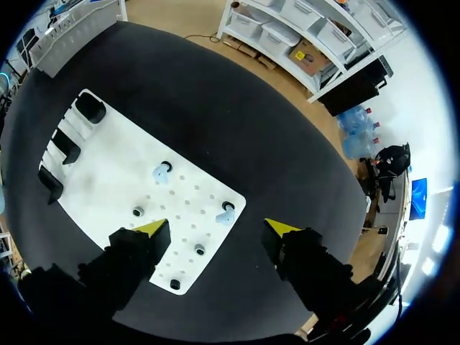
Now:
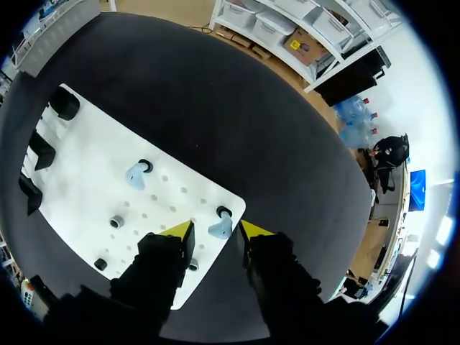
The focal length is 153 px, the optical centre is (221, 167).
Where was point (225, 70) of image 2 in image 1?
[232, 88]
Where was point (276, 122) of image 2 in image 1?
[274, 134]
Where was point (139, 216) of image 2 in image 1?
[157, 207]
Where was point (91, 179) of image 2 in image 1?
[116, 175]
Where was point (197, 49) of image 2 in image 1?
[208, 67]
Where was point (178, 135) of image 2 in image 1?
[193, 143]
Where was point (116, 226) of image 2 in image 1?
[138, 214]
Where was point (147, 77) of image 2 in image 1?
[166, 91]
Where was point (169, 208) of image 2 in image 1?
[184, 201]
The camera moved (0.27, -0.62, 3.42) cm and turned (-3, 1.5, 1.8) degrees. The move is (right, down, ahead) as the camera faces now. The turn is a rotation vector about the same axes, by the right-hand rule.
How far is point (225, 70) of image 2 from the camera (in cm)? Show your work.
In image 1: (232, 88)
Lens distortion: too large to triangulate
Depth by eye ≈ 16.0 cm
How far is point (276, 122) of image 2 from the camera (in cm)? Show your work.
In image 1: (274, 134)
Lens distortion: too large to triangulate
Depth by eye ≈ 16.8 cm
